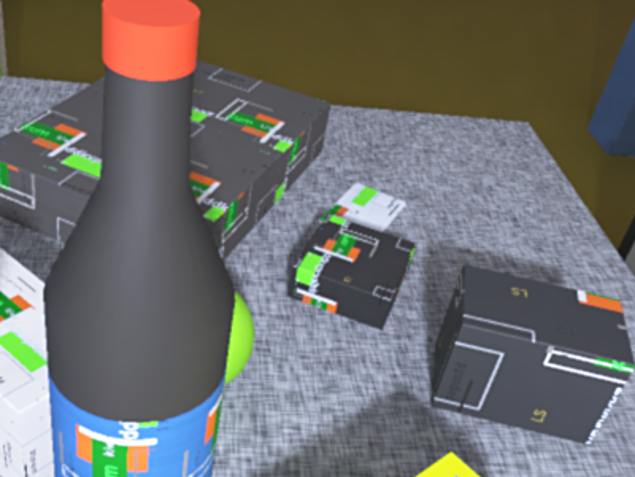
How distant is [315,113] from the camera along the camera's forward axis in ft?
2.48

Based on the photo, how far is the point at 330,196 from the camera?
747 mm

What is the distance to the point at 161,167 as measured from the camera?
264mm

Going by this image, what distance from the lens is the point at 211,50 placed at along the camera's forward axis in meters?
2.78

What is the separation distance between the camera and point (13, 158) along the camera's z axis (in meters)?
0.61

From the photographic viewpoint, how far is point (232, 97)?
755mm

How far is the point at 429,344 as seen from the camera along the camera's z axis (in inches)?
23.59

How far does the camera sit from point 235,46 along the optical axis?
2.84 metres
